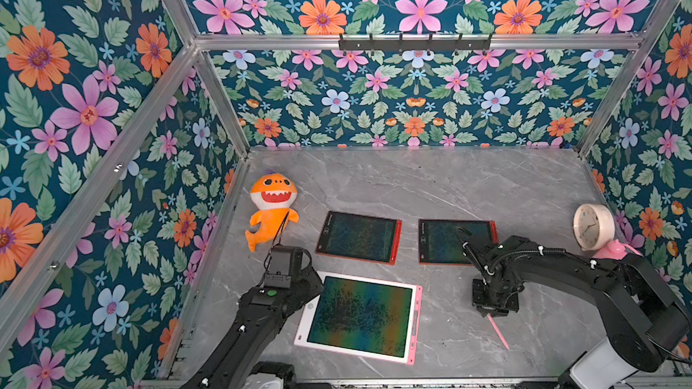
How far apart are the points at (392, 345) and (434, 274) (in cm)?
21.1
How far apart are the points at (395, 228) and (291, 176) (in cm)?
39.8
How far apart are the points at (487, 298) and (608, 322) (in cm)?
32.7
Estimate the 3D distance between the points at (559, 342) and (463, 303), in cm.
23.3
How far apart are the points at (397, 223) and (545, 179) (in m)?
0.507
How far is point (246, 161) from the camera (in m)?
1.225
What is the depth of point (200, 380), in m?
0.451
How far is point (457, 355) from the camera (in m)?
0.820
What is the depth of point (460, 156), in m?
1.210
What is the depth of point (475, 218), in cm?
105.9
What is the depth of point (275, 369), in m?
0.664
